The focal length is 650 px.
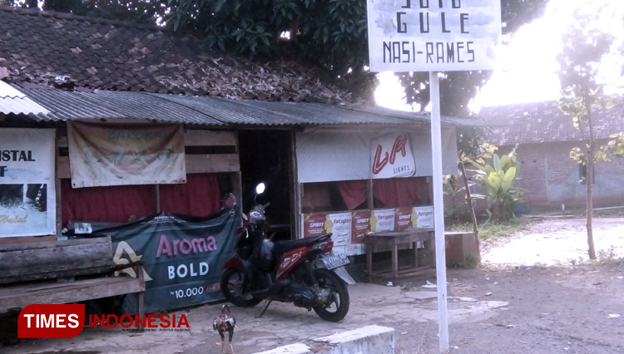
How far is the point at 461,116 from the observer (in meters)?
12.7

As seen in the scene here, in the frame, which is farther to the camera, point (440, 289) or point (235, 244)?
point (235, 244)

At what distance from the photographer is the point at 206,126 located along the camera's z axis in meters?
8.45

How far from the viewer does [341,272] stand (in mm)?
7230

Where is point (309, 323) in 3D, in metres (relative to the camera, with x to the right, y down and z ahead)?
(-0.03, 1.66, 7.29)

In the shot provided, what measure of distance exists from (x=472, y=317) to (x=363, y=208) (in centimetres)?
347

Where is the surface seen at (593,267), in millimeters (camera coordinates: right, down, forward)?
(4781, 1546, 10953)

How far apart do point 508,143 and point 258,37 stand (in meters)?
19.6

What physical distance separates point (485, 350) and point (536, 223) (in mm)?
16849

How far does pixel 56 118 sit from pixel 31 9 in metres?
5.08

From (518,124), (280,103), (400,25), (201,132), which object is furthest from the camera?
(518,124)

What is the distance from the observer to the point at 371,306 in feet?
27.2

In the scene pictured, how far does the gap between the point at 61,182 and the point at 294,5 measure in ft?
19.1

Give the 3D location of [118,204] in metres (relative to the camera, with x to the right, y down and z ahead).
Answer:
(-2.38, 0.34, 7.93)

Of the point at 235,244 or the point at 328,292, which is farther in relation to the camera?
the point at 235,244

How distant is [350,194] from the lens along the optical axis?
10336mm

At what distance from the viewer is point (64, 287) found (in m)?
6.50

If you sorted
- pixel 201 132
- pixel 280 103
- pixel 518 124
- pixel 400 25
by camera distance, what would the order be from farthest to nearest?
pixel 518 124 → pixel 280 103 → pixel 201 132 → pixel 400 25

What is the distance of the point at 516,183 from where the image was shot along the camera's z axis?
2823 cm

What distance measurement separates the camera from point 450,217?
22578 millimetres

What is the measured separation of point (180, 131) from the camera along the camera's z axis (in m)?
8.11

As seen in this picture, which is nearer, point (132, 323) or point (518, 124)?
point (132, 323)

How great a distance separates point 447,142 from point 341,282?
16.1ft
